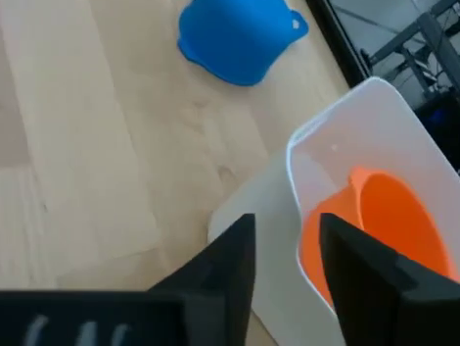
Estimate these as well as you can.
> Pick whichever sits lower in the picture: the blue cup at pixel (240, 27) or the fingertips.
The fingertips are lower in the picture.
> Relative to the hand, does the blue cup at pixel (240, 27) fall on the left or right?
From what I can see, left.
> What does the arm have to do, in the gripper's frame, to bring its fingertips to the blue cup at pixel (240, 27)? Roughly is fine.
Go 1 in left, 3 in up and 5 in forward.
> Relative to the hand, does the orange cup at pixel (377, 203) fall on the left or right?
From what I can see, right.
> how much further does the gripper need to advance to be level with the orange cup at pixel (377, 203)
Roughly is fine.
Roughly 3 in ahead of the tips.
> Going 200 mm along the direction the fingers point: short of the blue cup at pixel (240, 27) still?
no
